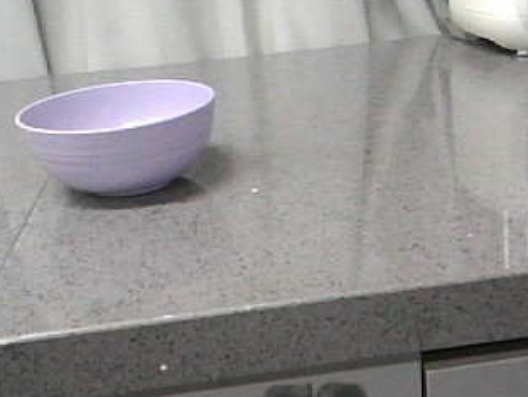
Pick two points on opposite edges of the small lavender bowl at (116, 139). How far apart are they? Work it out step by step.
True size ≈ 11.4 cm
Opposite edges: (31, 145), (209, 133)
Size in the image = √((209 − 31)² + (145 − 133)²) = 178 px
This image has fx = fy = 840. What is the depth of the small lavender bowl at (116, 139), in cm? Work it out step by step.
Depth = focal length × true size / size in the image = 840 × 11.4 / 178 = 53.8 cm
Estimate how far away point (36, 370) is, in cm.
41.2
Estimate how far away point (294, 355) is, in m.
0.429
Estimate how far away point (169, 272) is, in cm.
45.9
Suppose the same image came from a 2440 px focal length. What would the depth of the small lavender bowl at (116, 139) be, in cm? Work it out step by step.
Depth = focal length × true size / size in the image = 2440 × 11.4 / 178 = 156.3 cm
